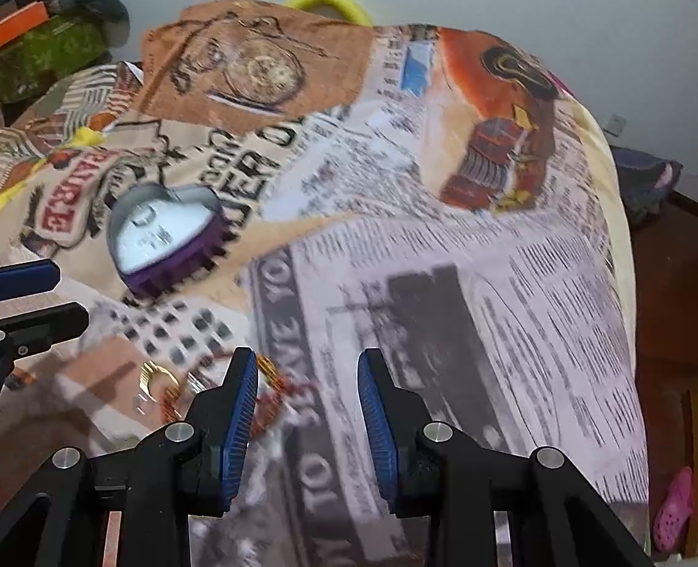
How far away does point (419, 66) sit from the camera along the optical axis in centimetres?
58.6

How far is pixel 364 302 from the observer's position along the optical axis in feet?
0.771

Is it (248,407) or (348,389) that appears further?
(348,389)

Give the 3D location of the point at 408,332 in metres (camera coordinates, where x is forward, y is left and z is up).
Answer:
(0.232, -0.037, -0.030)

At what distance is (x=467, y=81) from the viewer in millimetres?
532

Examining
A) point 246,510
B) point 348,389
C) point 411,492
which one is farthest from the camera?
point 348,389

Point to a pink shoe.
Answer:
(674, 507)

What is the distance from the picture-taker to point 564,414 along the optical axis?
202 mm

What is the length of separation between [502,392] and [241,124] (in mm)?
467

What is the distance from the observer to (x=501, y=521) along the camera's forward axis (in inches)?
4.77

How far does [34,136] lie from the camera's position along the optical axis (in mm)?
683

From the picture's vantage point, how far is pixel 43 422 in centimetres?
15.2

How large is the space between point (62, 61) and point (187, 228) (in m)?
1.531

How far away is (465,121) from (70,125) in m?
0.939

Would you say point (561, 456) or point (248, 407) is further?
point (248, 407)

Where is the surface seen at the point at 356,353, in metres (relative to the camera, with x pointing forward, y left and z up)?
(0.215, -0.004, -0.040)

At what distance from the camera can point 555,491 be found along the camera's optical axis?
0.202 feet

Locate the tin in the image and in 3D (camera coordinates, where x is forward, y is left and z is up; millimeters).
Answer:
(161, 236), at (269, 145, 36)

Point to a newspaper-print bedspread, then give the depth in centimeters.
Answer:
(469, 261), 26.7 centimeters

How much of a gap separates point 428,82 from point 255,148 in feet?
1.230
